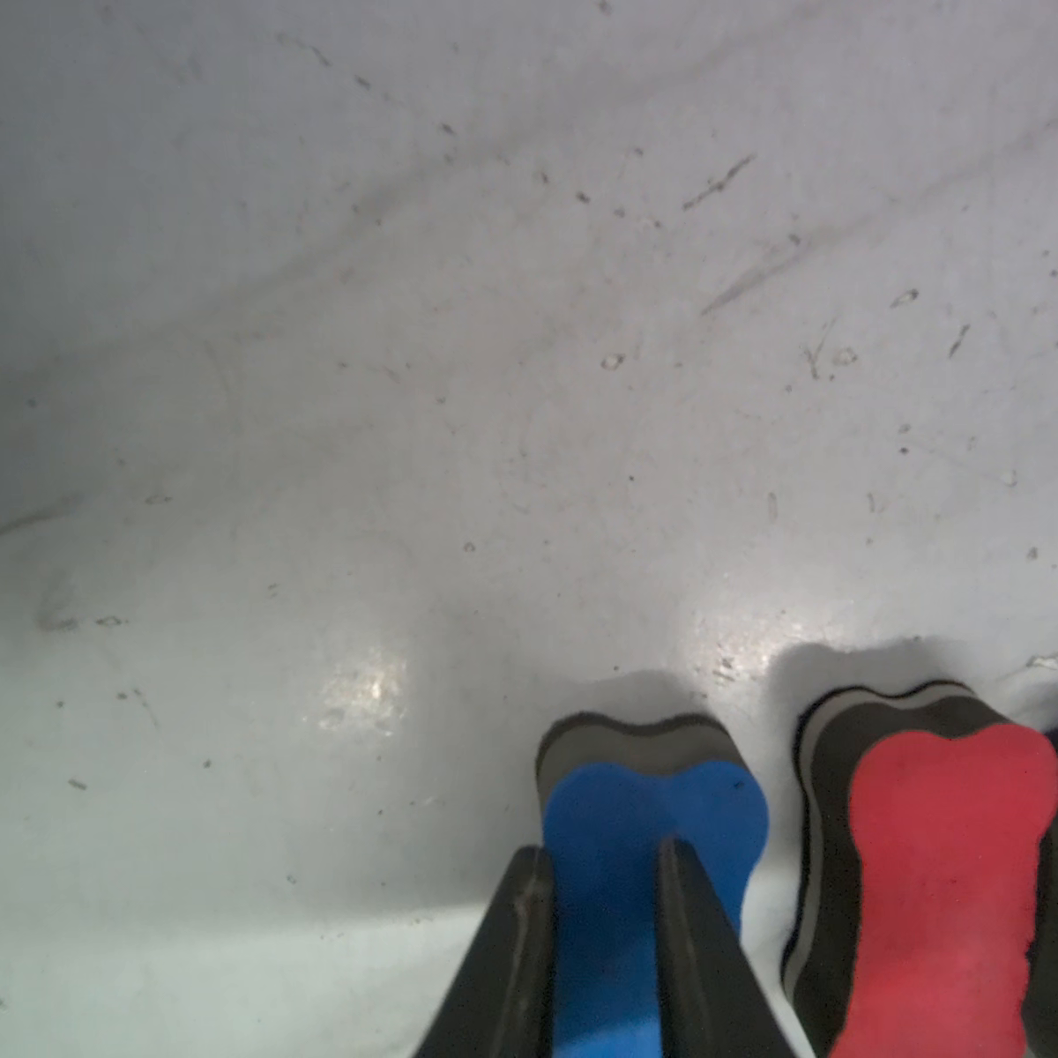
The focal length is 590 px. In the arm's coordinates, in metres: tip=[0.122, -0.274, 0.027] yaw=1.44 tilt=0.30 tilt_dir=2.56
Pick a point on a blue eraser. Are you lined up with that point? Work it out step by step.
Blue eraser: at (637, 805)
Where the gripper would land: (588, 867)
Gap right in the picture ≈ 0.006 m
Gap up in the picture ≈ 0.015 m
Picture right, in the arm's axes = (cos(yaw), sin(yaw)) = (cos(1.44), sin(1.44)) = (0.130, 0.991)
Picture up, in the arm's axes = (-sin(yaw), cos(yaw)) = (-0.991, 0.130)
Move = gap right * picture right + gap up * picture up = 0.006 * (0.130, 0.991) + 0.015 * (-0.991, 0.130) = (-0.014, 0.008) m
Target = tip + move = (0.122, -0.274) + (-0.014, 0.008) = (0.108, -0.266) m
Length of the move = sqrt((-0.014)^2 + 0.008^2) = 0.016 m
Lined up (within 0.02 m)? 0.016 < 0.02, so yes
